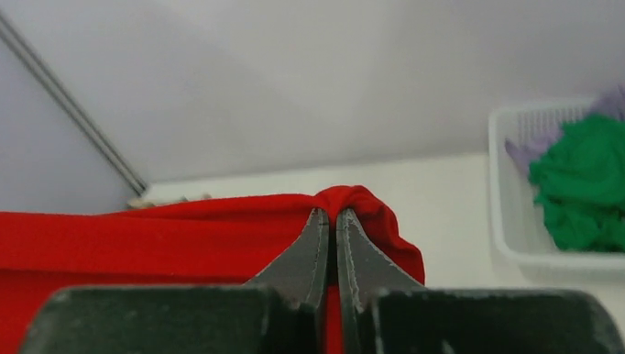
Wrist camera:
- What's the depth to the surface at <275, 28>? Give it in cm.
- around 74.1 centimeters
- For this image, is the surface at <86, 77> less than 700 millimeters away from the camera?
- no
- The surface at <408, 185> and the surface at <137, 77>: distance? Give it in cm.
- around 64.0 centimeters
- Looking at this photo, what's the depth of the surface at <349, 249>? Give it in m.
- around 0.098 meters
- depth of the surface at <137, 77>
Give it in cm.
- around 89.9 centimeters
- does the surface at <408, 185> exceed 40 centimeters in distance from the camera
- yes
